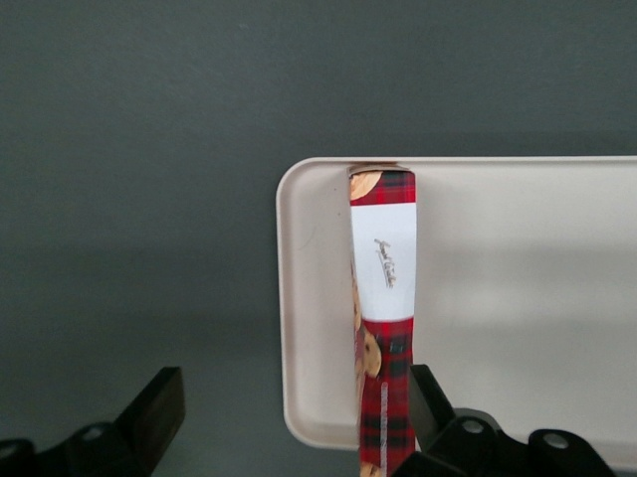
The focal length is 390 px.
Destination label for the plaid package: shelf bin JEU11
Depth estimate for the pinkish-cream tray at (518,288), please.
It's 303 mm away.
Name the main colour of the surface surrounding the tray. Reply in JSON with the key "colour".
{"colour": "dark grey"}
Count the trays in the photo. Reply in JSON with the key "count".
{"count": 1}
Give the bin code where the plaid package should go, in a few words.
JEU11
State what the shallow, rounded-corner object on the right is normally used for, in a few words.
Holding or carrying items
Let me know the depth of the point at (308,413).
It's roughly 350 mm from the lens.
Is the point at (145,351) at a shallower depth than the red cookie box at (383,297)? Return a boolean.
false
